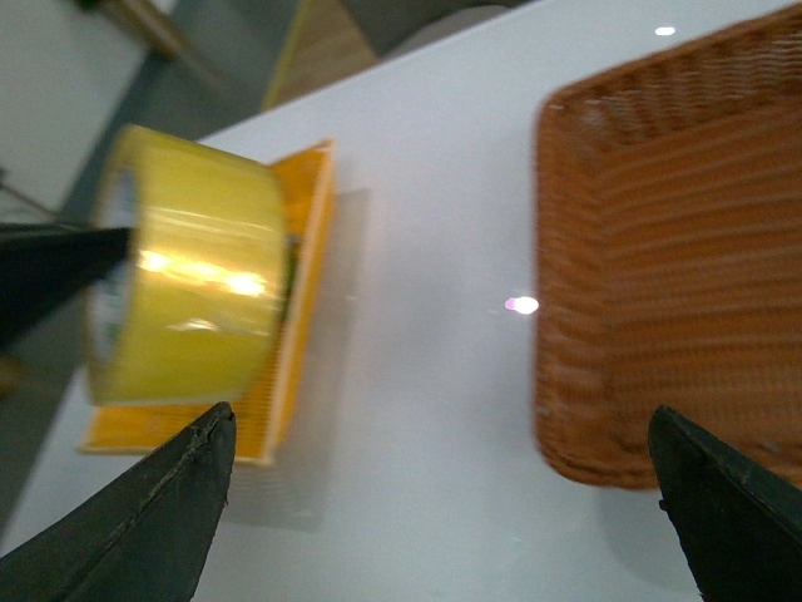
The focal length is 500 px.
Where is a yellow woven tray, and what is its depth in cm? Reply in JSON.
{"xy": [134, 429], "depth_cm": 59.4}
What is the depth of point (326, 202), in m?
0.588
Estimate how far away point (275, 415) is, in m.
0.450
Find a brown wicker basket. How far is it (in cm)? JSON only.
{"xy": [669, 153], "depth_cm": 42.2}
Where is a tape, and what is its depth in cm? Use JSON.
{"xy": [182, 320], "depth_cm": 15.9}
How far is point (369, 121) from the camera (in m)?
0.694
